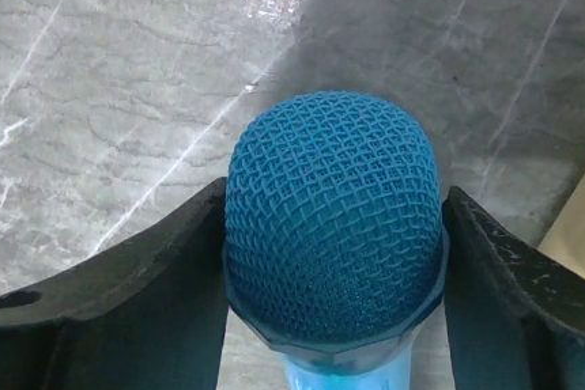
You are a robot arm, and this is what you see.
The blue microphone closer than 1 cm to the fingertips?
No

